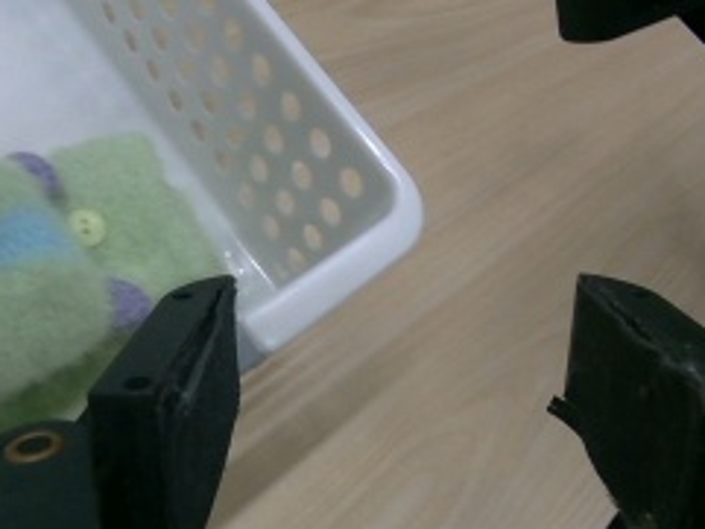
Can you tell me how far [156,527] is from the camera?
6.9cm

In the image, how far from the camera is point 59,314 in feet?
0.508

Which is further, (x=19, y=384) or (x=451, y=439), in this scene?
(x=451, y=439)

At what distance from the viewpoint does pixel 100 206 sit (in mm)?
186

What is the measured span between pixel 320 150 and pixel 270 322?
69 millimetres

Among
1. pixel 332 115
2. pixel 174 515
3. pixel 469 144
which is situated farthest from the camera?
pixel 469 144

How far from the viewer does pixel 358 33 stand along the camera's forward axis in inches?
12.85

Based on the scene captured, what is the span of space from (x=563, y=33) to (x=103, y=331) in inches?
5.42

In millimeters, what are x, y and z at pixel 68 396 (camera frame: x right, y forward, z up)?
(-73, 163, -34)

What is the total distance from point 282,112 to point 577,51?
278mm

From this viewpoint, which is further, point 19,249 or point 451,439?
point 451,439

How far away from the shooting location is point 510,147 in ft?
1.085

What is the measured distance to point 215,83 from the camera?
8.35 inches

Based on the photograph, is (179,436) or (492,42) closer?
(179,436)

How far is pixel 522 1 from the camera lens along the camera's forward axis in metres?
0.402

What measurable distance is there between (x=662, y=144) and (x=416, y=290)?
0.727 feet

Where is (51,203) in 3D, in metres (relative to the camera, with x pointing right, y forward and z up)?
(-0.082, 0.173, 0.017)

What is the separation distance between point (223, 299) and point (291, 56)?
109 millimetres

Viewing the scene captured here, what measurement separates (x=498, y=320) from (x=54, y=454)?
0.229 metres

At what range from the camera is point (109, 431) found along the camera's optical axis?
6.8 cm

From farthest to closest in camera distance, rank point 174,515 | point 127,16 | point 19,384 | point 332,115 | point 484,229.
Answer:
point 484,229, point 127,16, point 332,115, point 19,384, point 174,515

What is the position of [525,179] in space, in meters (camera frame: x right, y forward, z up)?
(0.088, 0.324, 0.043)

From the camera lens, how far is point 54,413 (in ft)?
0.537
